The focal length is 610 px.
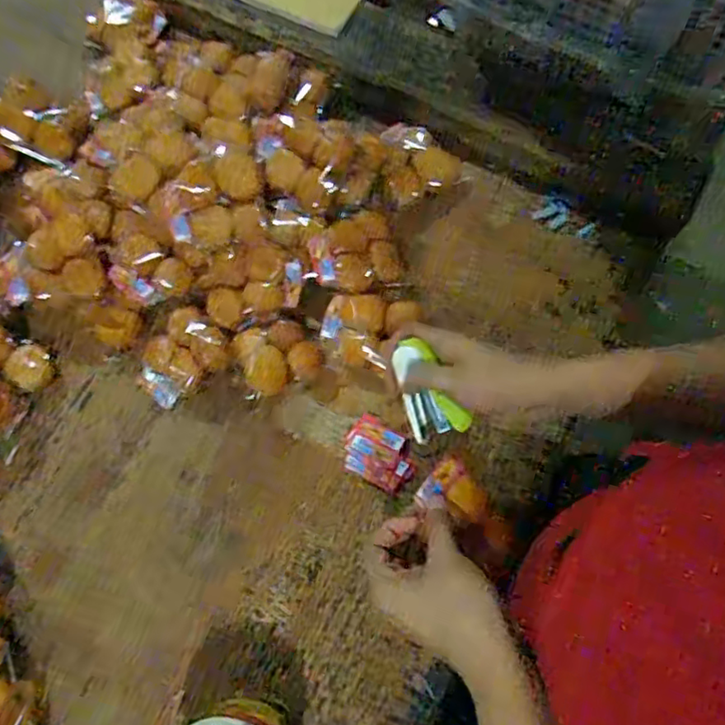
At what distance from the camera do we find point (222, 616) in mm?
624

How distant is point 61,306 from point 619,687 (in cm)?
64.4

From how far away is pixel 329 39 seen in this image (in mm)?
782

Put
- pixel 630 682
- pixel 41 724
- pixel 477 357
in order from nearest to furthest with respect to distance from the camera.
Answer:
pixel 630 682 < pixel 477 357 < pixel 41 724

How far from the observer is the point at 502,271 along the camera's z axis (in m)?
0.73

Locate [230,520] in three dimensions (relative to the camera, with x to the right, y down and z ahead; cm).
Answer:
(-14.0, 16.7, 65.3)

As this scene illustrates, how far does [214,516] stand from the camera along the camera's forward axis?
0.66 metres

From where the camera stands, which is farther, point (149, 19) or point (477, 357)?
point (149, 19)

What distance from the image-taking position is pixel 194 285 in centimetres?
68.6

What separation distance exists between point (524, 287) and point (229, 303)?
344 mm

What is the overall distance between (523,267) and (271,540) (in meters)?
0.42

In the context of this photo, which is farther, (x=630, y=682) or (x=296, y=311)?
(x=296, y=311)

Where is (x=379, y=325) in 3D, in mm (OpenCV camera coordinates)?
(19, -41, 682)

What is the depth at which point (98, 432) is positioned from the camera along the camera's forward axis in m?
0.68

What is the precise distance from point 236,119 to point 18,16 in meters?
0.44

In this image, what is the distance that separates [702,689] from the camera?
35.9 cm

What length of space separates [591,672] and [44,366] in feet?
2.00

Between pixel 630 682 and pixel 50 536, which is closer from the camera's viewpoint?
pixel 630 682

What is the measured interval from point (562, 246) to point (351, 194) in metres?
0.26

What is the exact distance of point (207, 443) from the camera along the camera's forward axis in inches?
26.64

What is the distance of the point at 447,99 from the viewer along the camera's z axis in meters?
0.77

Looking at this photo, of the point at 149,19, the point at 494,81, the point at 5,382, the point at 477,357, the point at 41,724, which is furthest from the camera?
the point at 149,19

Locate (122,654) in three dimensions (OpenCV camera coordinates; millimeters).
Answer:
(-239, 291, 617)
